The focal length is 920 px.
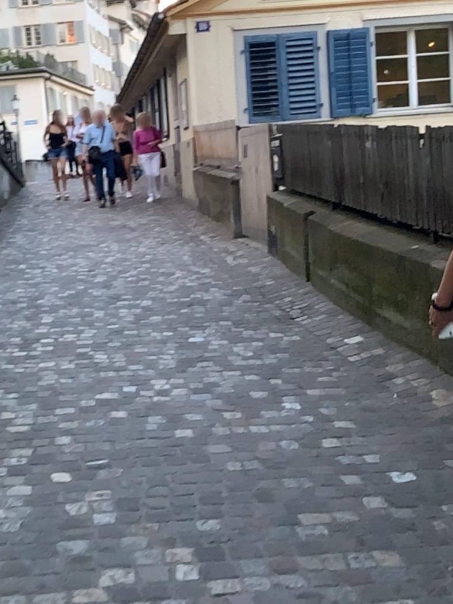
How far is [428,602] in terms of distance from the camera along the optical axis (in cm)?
274

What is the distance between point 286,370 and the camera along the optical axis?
506 centimetres

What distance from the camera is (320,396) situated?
459cm

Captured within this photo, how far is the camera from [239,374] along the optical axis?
4987 mm

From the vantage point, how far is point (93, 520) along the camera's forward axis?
10.5 feet

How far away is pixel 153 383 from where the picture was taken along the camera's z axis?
15.9 feet

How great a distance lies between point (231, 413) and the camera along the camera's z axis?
434 centimetres

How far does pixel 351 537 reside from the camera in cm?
311

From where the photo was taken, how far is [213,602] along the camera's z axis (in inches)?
107
